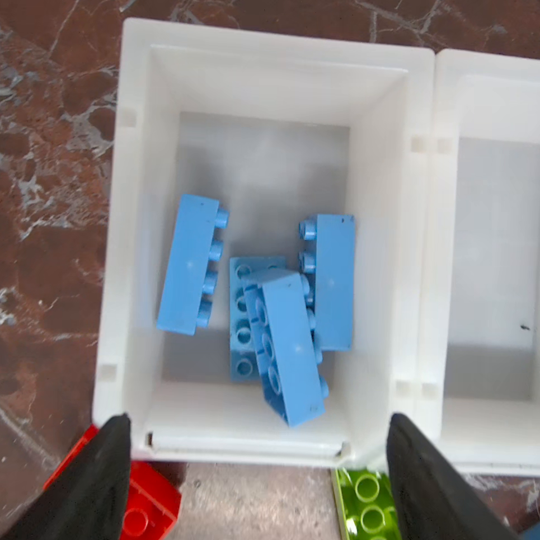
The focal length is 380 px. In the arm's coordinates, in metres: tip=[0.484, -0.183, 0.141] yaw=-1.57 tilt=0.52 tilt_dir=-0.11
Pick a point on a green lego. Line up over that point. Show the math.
Green lego: at (369, 531)
Spot straight below the gripper: (240, 337)
Gap right in the image ≈ 0.068 m
Gap up in the image ≈ -0.098 m
Image right, in the arm's axes = (cos(yaw), sin(yaw)) = (cos(-1.57), sin(-1.57)) = (0.001, -1.000)
Image up, in the arm's axes = (-sin(yaw), cos(yaw)) = (1.000, 0.001)
Move = gap right × image right + gap up × image up = 0.068 × (0.001, -1.000) + (-0.098) × (1.000, 0.001) = (-0.098, -0.068) m
Goal = tip + move = (0.484, -0.183) + (-0.098, -0.068) = (0.386, -0.251) m
Distance to move = √((-0.098)² + (-0.068)²) = 0.119 m
Lined up to begin with (within 0.02 m)? 0.119 ≥ 0.02, so no
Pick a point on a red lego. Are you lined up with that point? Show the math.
Red lego: at (153, 508)
Spot straight below the gripper: (240, 337)
Gap right in the image ≈ -0.046 m
Gap up in the image ≈ -0.082 m
Image right, in the arm's axes = (cos(yaw), sin(yaw)) = (cos(-1.57), sin(-1.57)) = (0.001, -1.000)
Image up, in the arm's axes = (-sin(yaw), cos(yaw)) = (1.000, 0.001)
Move = gap right × image right + gap up × image up = -0.046 × (0.001, -1.000) + (-0.082) × (1.000, 0.001) = (-0.082, 0.046) m
Goal = tip + move = (0.484, -0.183) + (-0.082, 0.046) = (0.402, -0.137) m
Distance to move = √((-0.082)² + 0.046²) = 0.094 m
Lined up (within 0.02 m)? 0.094 ≥ 0.02, so no
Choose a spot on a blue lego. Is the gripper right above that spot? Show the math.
Blue lego: at (189, 280)
Spot straight below the gripper: (240, 337)
Gap right in the image ≈ -0.025 m
Gap up in the image ≈ 0.030 m
Image right, in the arm's axes = (cos(yaw), sin(yaw)) = (cos(-1.57), sin(-1.57)) = (0.001, -1.000)
Image up, in the arm's axes = (-sin(yaw), cos(yaw)) = (1.000, 0.001)
Move = gap right × image right + gap up × image up = -0.025 × (0.001, -1.000) + 0.030 × (1.000, 0.001) = (0.030, 0.025) m
Goal = tip + move = (0.484, -0.183) + (0.030, 0.025) = (0.514, -0.158) m
Distance to move = √(0.030² + 0.025²) = 0.039 m
Lined up (within 0.02 m)? 0.039 ≥ 0.02, so no
